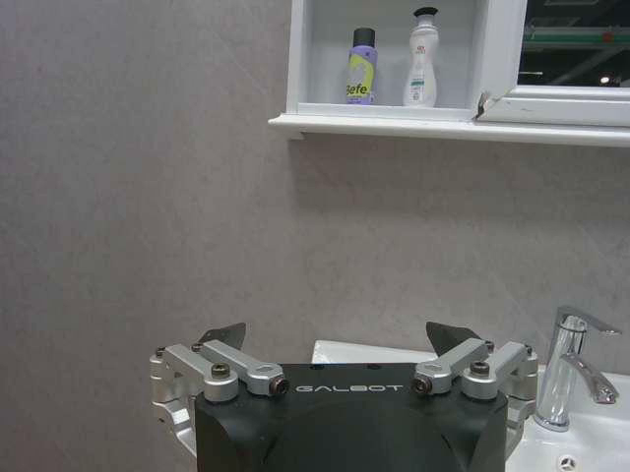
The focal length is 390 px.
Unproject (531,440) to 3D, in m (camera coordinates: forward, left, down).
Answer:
(0.539, -0.303, 0.285)

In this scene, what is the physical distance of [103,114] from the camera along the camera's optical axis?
2.292 feet

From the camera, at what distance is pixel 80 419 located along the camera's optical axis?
791 mm

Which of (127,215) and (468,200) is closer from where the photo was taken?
(468,200)

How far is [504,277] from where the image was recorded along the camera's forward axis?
25.23 inches

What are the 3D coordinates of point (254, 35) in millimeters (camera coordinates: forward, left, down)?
(647, 109, -350)

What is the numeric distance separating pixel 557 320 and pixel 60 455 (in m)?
1.005

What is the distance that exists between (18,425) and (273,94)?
0.881 meters

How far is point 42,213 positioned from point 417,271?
72.5 centimetres

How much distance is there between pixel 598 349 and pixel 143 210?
2.747 ft

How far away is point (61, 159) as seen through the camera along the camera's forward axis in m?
0.720

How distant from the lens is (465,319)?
0.659 m

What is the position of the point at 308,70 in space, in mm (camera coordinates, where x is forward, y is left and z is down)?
(613, 16, -275)

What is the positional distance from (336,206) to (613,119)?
1.334 feet

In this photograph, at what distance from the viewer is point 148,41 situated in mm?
672

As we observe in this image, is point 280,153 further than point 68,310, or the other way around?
point 68,310

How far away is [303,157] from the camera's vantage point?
662 mm

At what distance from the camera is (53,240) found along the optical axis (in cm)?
74.3

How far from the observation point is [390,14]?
608mm

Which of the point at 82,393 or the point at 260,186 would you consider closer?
the point at 260,186

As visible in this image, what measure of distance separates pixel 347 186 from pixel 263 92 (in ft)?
0.715
